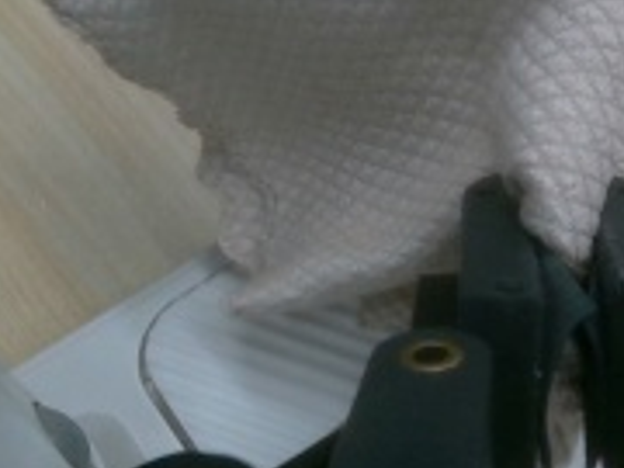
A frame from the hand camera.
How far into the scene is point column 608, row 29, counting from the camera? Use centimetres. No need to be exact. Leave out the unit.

8

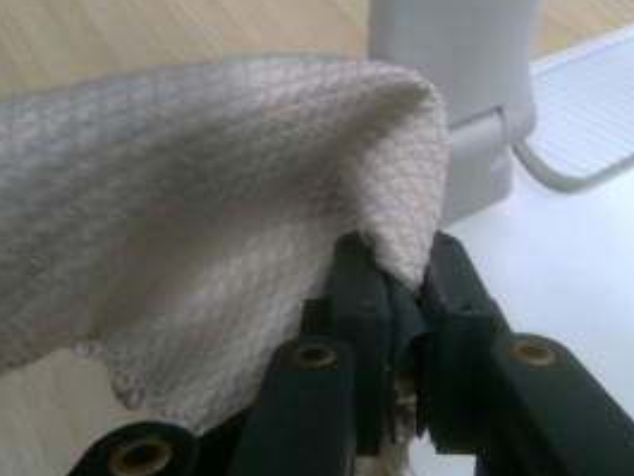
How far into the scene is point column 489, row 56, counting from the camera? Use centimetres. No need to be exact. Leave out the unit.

10

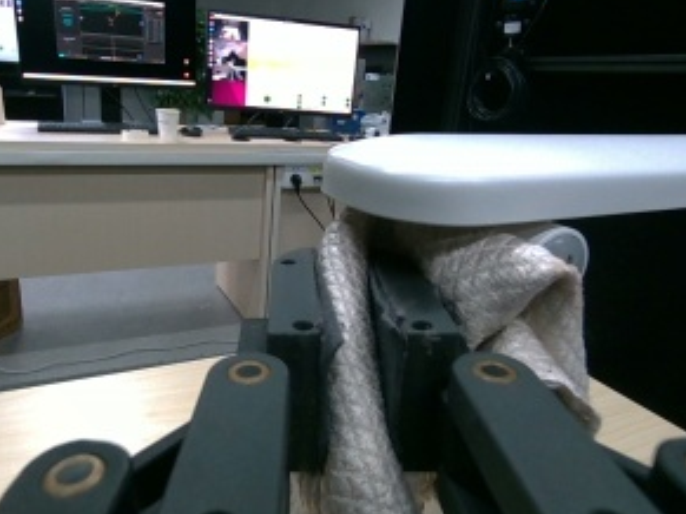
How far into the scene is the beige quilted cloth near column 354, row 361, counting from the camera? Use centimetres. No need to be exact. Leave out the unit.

8

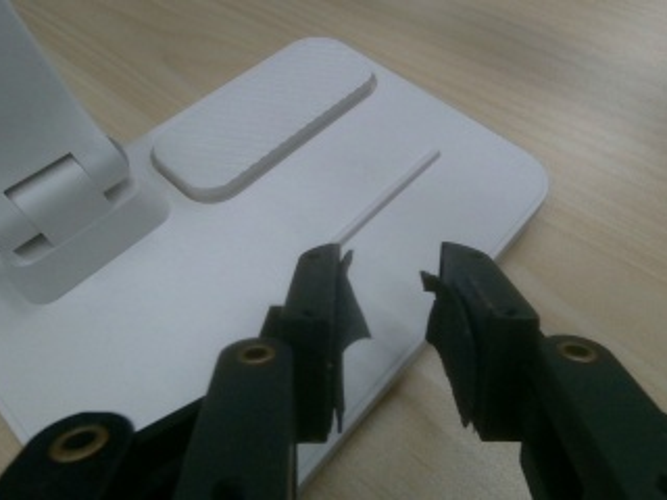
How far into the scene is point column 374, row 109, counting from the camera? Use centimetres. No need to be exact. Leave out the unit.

17

